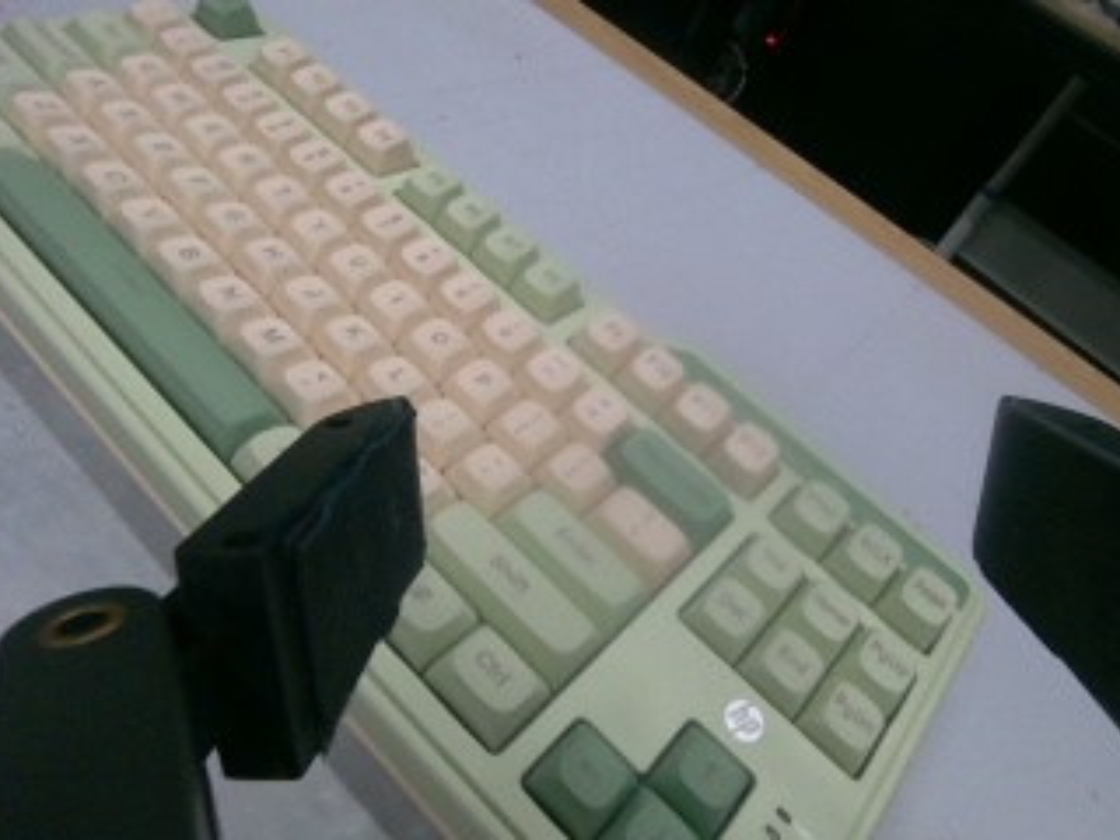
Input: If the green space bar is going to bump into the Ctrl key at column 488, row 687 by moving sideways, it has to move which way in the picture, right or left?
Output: right
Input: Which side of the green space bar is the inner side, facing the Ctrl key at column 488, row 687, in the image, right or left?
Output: right
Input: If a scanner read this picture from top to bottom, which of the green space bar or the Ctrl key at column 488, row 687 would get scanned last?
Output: the Ctrl key
